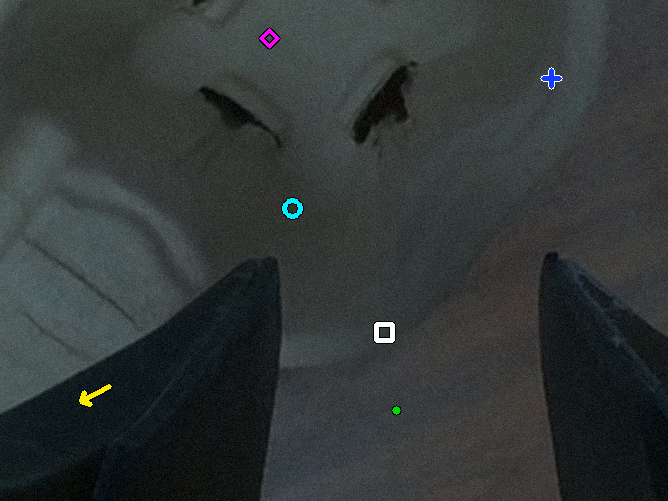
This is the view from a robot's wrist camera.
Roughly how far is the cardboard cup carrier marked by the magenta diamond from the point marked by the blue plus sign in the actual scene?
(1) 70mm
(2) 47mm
(1)
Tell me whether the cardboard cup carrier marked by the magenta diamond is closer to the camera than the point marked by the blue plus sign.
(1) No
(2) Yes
(1)
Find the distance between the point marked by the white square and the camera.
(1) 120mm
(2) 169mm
(2)
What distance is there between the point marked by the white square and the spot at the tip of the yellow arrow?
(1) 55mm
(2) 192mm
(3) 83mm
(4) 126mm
(3)
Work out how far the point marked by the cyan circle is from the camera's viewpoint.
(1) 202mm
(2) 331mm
(1)
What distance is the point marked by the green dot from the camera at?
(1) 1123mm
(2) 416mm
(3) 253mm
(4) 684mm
(3)
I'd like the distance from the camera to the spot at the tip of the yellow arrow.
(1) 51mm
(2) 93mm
(2)
